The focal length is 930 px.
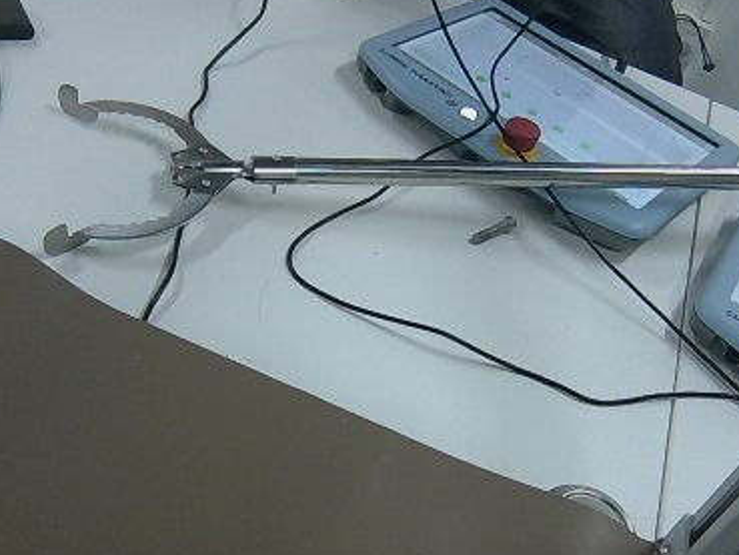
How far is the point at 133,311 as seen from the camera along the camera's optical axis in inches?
22.30

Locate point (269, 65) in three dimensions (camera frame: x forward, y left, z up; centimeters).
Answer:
(81.6, 8.5, 18.1)

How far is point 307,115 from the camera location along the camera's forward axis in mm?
777

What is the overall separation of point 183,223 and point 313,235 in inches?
3.57

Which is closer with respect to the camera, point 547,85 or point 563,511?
point 563,511

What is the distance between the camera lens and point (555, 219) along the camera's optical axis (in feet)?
2.46

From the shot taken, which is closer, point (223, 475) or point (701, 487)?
point (223, 475)

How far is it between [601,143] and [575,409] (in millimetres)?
293

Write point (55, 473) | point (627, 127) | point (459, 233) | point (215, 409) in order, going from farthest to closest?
point (627, 127)
point (459, 233)
point (215, 409)
point (55, 473)

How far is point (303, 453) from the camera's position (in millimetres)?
385

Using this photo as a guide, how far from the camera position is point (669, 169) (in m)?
0.73

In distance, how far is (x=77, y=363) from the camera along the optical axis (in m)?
0.39

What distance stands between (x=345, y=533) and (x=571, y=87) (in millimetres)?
608

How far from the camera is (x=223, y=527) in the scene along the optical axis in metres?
0.35

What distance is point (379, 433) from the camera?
1.324 feet

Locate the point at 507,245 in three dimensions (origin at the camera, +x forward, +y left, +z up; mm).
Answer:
(714, -106, 24)

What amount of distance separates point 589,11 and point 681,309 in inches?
17.91

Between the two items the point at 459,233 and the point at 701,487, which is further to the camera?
the point at 459,233

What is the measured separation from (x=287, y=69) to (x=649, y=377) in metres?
0.41

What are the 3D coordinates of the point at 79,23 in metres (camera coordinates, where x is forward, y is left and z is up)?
(0.788, 0.238, 0.208)

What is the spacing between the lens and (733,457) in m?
0.60

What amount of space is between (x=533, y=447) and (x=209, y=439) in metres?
0.26

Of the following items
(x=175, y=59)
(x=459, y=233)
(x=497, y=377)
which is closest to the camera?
(x=497, y=377)
